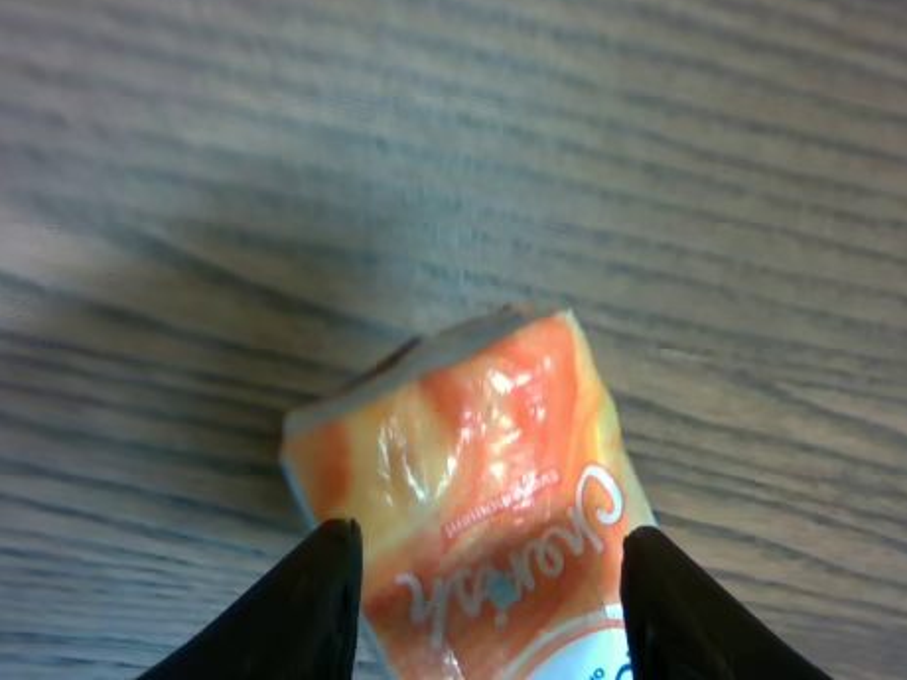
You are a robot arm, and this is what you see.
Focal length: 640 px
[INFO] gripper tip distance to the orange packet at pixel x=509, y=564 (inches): 0.5
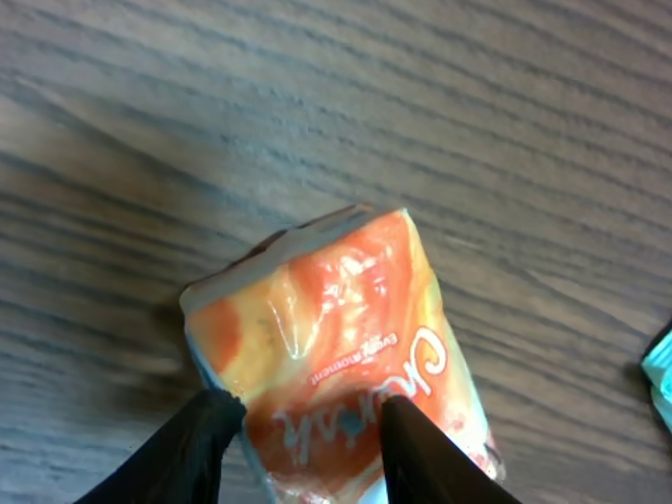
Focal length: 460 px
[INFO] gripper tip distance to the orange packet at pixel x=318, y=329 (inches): 0.7
